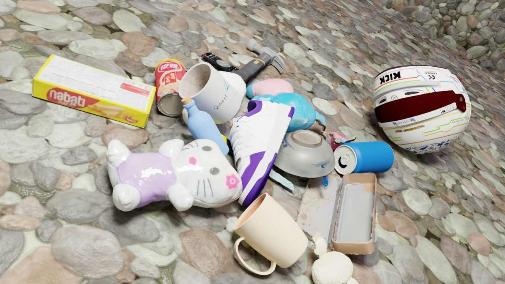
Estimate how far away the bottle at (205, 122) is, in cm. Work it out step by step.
Edge pixels: (185, 97), (226, 155)
True size ≈ 13.3 cm
Size in pixels = sqrt((226 - 185)^2 + (155 - 97)^2) = 71 px
Focal length ≈ 360 px
Depth = focal length * true size / size in pixels = 360 * 13.3 / 71 = 67.4 cm
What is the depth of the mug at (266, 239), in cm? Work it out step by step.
Edge pixels: (243, 212), (294, 263)
True size ≈ 11.7 cm
Size in pixels = sqrt((294 - 243)^2 + (263 - 212)^2) = 72 px
Depth = focal length * true size / size in pixels = 360 * 11.7 / 72 = 58.5 cm
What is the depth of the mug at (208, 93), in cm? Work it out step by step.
Edge pixels: (186, 70), (238, 110)
True size ≈ 12.9 cm
Size in pixels = sqrt((238 - 186)^2 + (110 - 70)^2) = 66 px
Depth = focal length * true size / size in pixels = 360 * 12.9 / 66 = 70.4 cm
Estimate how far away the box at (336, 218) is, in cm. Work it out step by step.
Edge pixels: (334, 171), (334, 250)
True size ≈ 16.0 cm
Size in pixels = 250 - 171 = 79 px
Depth = focal length * true size / size in pixels = 360 * 16.0 / 79 = 72.9 cm
